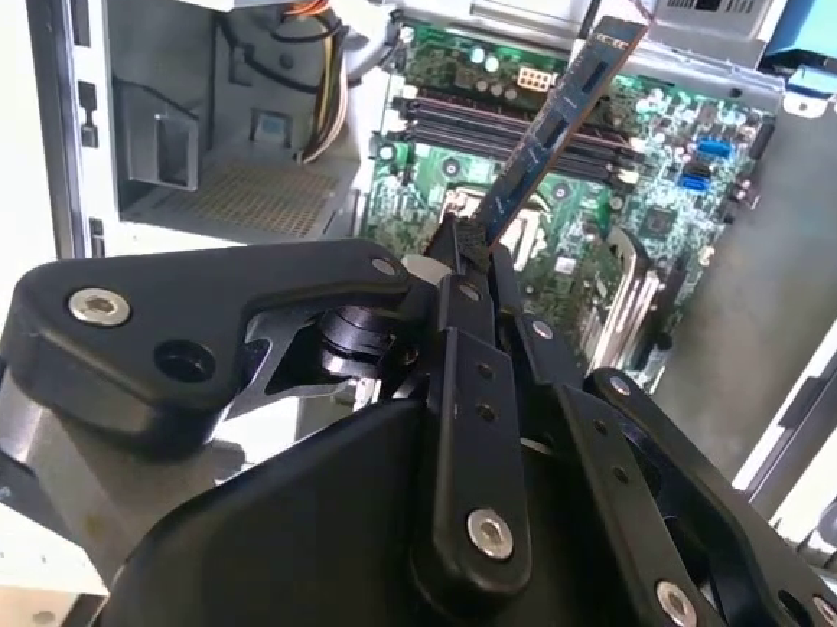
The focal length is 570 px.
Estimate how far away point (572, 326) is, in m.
0.40
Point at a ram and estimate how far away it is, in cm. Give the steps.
Location: (559, 114)
Opposite edges: (483, 224), (627, 20)
Apparent size = sqrt((627 - 483)^2 + (224 - 20)^2) = 250 px
True size ≈ 6.3 cm
Depth = focal length * true size / apparent size = 570 * 6.3 / 250 = 14.4 cm
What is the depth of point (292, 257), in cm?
9.8
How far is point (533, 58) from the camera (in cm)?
34.2
